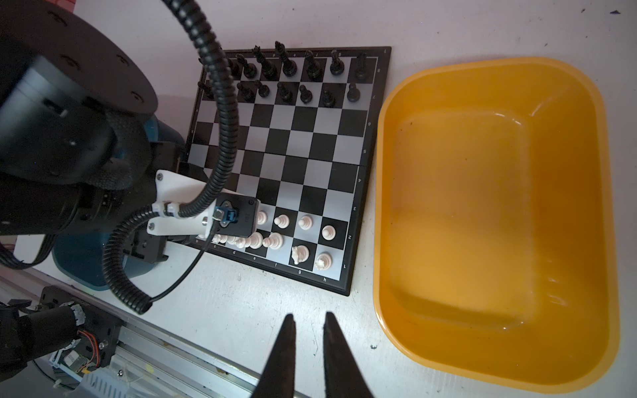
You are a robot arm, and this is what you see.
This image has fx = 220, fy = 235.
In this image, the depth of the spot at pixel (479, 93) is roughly 22.3cm.
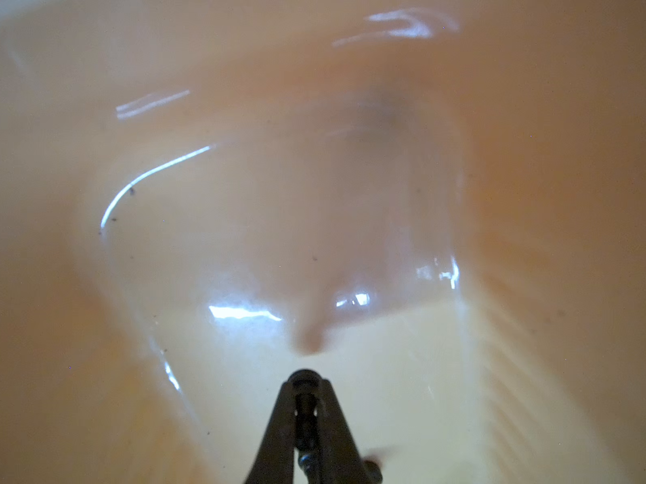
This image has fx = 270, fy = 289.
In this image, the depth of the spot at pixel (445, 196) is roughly 9.9cm.
